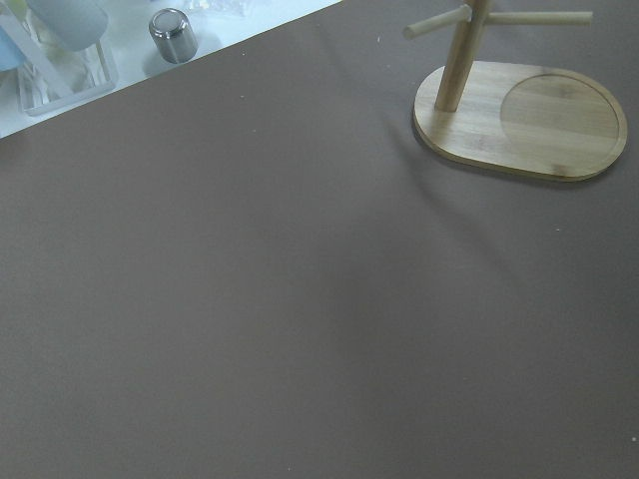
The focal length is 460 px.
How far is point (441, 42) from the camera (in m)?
0.543
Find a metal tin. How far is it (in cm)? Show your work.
Pixel: (170, 27)
Endpoints: (155, 44), (190, 27)
Size in the image = √((190 - 155)² + (44 - 27)²) = 39 px
Actual size ≈ 5.5 cm
Depth = focal length · actual size / size in the image = 460 · 5.5 / 39 = 64.9 cm
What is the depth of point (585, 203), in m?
0.458
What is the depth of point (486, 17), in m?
0.384
